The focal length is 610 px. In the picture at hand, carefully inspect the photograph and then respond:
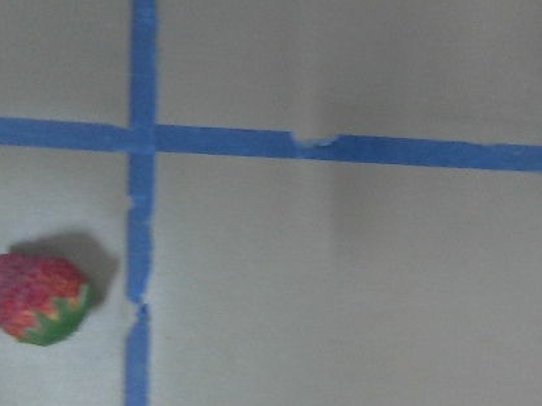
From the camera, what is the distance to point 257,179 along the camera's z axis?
0.225m

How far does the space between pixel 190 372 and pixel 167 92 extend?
0.356 ft

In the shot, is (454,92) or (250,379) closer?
(454,92)

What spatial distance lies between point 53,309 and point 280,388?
0.092 meters

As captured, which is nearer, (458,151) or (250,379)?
(458,151)

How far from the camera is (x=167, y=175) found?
8.91 inches

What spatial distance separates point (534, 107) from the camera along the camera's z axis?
216 millimetres

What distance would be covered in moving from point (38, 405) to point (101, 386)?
0.089 feet

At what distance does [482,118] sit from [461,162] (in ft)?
0.056

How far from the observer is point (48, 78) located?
22.1 centimetres

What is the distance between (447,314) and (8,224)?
17.0cm

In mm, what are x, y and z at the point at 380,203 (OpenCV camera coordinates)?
(41, 0, 226)

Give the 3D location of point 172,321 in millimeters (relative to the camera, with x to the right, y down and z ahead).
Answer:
(-38, 46, 238)

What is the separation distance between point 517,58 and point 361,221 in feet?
0.263

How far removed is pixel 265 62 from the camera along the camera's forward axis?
8.53 inches

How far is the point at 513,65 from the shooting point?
213 mm

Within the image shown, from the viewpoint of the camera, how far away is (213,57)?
21.7 centimetres

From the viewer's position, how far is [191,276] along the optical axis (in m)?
0.234

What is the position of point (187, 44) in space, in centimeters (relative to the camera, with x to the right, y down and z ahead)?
(-2.9, -5.5, 21.6)

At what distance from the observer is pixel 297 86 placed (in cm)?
21.8

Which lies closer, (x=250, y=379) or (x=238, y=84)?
(x=238, y=84)
